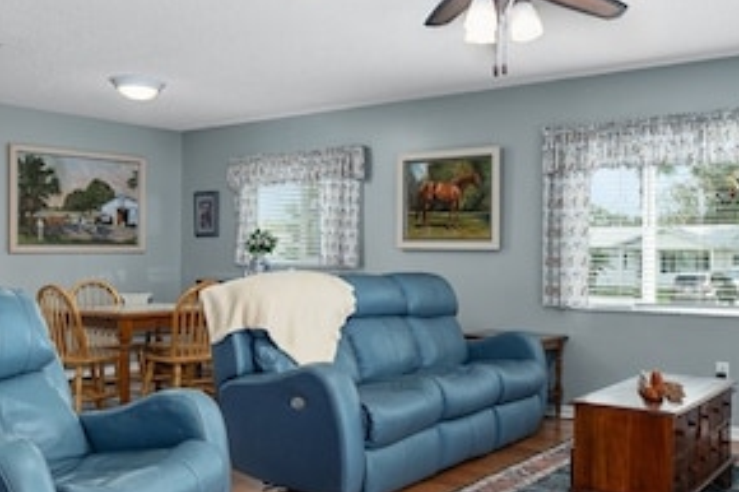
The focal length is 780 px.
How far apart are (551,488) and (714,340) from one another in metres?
1.69

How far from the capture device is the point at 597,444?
3.12 metres

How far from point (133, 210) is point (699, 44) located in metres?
5.37

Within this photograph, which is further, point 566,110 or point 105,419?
point 566,110

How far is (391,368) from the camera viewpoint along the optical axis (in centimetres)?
449

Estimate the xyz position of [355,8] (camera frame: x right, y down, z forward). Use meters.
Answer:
(-0.05, -1.19, 4.05)

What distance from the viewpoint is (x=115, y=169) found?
7612mm

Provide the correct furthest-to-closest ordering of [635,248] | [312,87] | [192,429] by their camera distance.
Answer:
[312,87] → [635,248] → [192,429]

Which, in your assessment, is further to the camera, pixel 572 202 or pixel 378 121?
pixel 378 121

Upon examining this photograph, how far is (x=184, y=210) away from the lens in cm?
812

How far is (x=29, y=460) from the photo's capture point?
222cm

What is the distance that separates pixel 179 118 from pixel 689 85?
4.56 metres

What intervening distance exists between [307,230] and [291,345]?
3136 mm

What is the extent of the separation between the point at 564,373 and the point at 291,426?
2.34m

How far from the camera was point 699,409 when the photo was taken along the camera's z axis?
3169mm

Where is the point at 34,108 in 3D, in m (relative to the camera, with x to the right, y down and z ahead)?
(-2.73, -1.14, 7.05)

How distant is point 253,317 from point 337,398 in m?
0.72

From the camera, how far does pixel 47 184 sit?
23.4 feet

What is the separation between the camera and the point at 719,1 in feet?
11.8

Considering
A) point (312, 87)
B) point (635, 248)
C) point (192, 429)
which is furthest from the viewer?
point (312, 87)

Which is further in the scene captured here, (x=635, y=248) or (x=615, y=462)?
(x=635, y=248)

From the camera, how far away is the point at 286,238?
7.23 m

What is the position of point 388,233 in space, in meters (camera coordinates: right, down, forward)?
(0.18, -0.10, 6.41)
